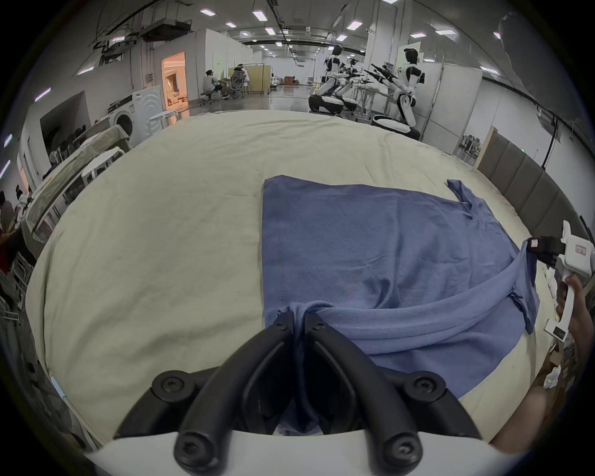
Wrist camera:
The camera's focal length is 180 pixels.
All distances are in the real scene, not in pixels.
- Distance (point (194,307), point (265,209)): 5.5 in
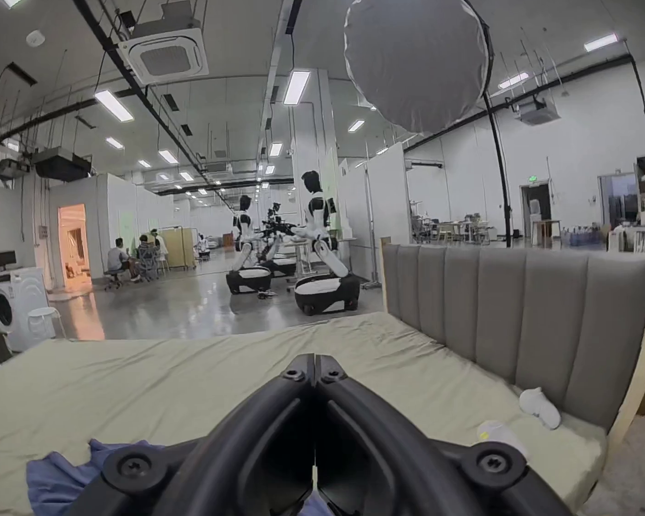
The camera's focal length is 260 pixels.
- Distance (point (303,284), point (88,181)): 291.3 in
